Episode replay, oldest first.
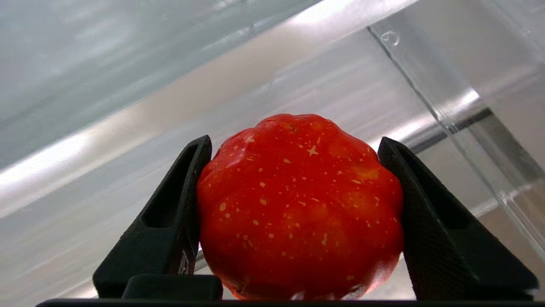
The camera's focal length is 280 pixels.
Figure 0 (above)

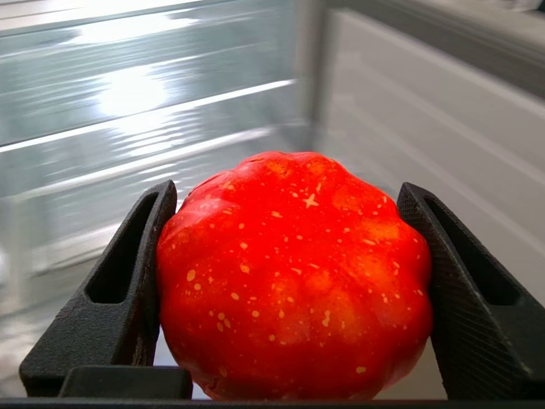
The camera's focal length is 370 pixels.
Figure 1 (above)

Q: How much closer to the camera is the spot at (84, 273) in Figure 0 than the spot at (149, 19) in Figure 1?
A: 231 millimeters
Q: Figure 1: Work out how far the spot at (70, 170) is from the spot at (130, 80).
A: 165 millimeters
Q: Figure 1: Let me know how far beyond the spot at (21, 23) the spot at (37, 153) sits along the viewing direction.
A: 118 millimeters
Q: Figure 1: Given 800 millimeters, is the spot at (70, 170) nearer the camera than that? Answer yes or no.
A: yes
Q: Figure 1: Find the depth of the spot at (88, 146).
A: 515 millimeters
